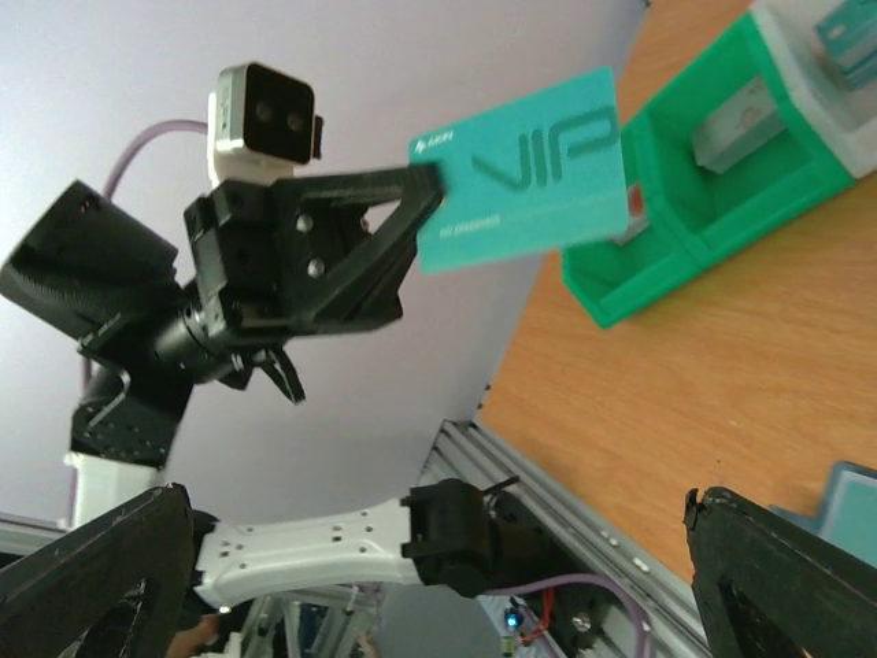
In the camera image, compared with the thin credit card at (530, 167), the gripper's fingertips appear lower.
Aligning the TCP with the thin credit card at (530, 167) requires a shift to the right.
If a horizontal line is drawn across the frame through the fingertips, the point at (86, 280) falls above it.
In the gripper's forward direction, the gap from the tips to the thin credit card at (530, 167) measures 120 mm.
